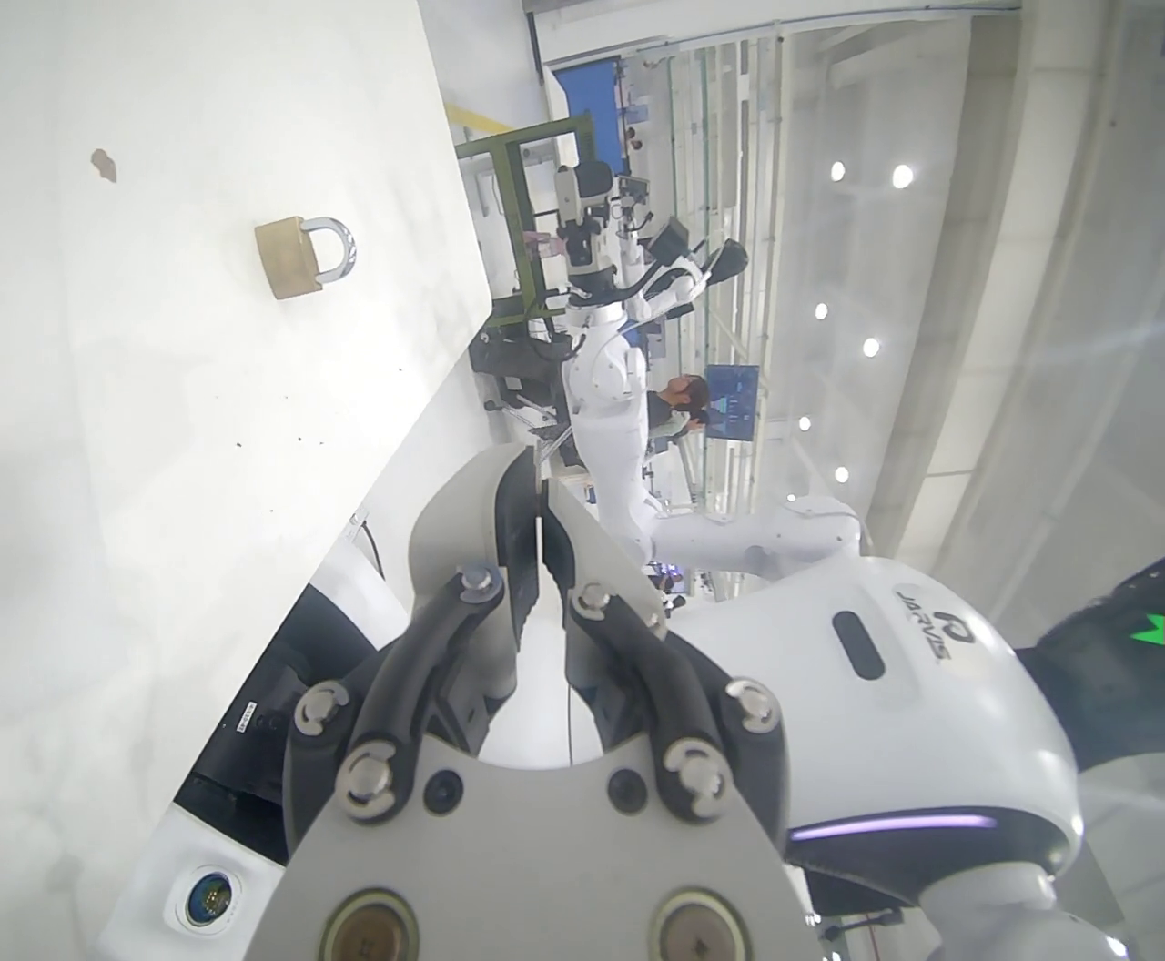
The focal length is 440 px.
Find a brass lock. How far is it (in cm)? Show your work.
Position in the image: (293, 271)
Edge pixels: (299, 217), (317, 291)
Apparent span = sqrt((317 - 299)^2 + (291 - 217)^2) = 76 px
Physical span ≈ 4.5 cm
Depth = focal length * physical span / apparent span = 440 * 4.5 / 76 = 26.1 cm
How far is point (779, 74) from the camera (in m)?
3.854
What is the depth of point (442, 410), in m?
1.944
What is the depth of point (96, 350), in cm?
17.4
